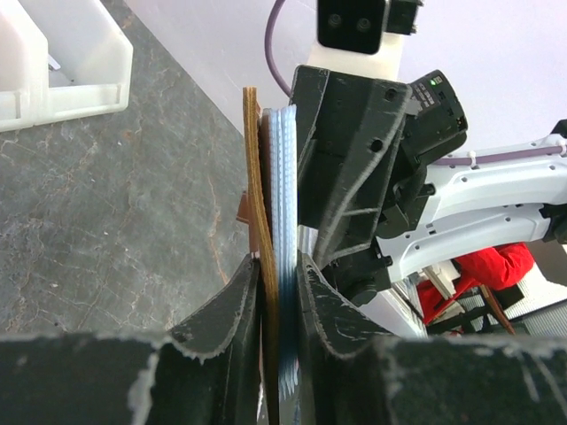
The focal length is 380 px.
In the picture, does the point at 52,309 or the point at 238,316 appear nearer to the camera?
the point at 238,316

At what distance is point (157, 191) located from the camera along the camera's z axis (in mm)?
434

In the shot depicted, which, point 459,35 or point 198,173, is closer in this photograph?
point 198,173

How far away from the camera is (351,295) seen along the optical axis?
48.1 cm

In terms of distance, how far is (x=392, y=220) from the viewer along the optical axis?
355 millimetres

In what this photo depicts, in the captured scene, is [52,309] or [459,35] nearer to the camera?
[52,309]

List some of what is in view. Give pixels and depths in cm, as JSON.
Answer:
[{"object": "pale blue layers", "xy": [285, 177], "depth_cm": 11.4}]

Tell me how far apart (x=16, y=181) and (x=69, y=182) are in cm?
4.6

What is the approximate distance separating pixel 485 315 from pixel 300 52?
347.3 cm

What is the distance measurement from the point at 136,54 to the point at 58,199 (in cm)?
30.9

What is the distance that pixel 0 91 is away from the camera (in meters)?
0.278

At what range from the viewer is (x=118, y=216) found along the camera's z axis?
369 mm

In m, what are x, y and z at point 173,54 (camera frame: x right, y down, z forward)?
(-0.195, -0.279, 0.675)

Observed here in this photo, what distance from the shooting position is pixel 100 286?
1.038 ft

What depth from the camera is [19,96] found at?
288 mm

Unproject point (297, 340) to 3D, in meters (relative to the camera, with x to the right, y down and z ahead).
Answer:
(0.004, 0.038, 0.112)

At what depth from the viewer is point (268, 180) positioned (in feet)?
0.376

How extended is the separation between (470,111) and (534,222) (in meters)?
0.320
